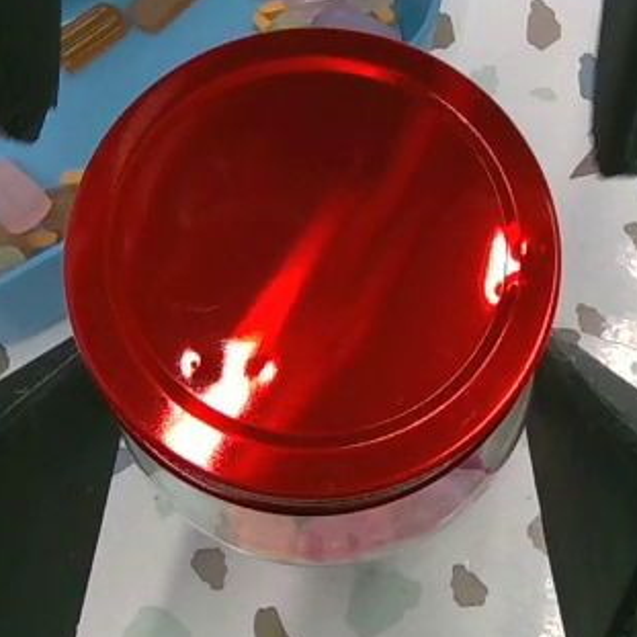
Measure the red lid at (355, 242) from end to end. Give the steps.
Actual size ≈ 6.1 cm
Endpoints: (102, 392), (524, 143)
Size in the image = √((524 − 102)² + (392 − 143)²) = 490 px
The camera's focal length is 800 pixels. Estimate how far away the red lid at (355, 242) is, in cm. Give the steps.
Distance = focal length × actual size / size in the image = 800 × 6.1 / 490 = 10.0 cm
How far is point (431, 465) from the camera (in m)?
0.090
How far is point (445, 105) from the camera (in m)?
0.107
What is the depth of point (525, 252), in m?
0.099
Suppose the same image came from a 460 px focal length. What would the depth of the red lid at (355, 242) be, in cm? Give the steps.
Distance = focal length × actual size / size in the image = 460 × 6.1 / 490 = 5.7 cm
